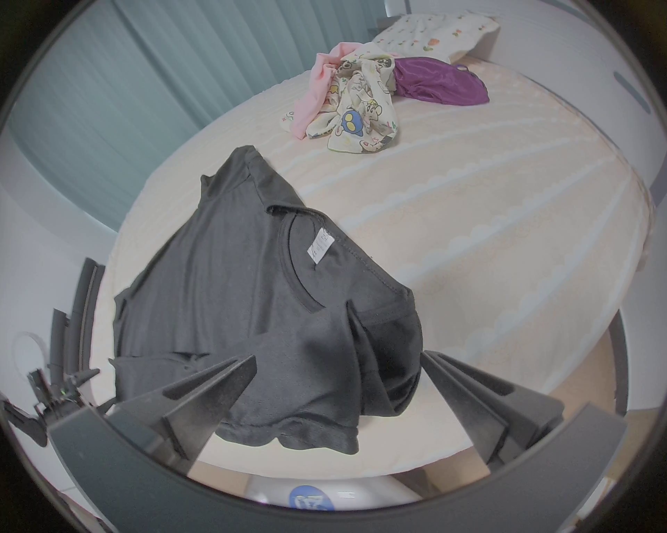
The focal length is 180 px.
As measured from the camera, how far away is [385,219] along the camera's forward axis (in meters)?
0.174

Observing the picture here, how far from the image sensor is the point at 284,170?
10.03 inches

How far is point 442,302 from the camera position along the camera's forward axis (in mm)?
129

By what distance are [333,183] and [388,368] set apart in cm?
20.8

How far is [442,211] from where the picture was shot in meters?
0.160

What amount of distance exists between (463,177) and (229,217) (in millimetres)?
318

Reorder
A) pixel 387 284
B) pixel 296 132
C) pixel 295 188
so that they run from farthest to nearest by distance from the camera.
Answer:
pixel 296 132 → pixel 295 188 → pixel 387 284

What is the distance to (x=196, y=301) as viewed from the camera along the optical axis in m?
0.202

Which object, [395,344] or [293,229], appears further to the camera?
[293,229]

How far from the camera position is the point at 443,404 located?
10.0 cm

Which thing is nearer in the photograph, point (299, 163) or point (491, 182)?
point (491, 182)

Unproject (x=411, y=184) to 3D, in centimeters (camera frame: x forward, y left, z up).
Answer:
(18.3, -8.8, 9.4)

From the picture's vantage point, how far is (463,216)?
0.151 m

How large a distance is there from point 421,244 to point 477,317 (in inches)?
3.06

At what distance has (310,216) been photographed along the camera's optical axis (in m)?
0.195

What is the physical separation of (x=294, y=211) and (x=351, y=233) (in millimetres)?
72

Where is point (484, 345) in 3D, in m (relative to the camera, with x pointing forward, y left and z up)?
(0.106, -0.116, -0.060)

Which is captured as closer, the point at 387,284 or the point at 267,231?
the point at 387,284

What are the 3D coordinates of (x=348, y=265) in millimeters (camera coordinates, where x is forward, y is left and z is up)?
(164, -14, 1)

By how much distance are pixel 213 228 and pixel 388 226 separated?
0.257 metres

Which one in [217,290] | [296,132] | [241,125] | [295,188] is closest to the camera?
[217,290]

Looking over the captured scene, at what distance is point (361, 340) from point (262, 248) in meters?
0.142

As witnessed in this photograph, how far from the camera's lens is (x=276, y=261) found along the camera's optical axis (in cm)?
18.5
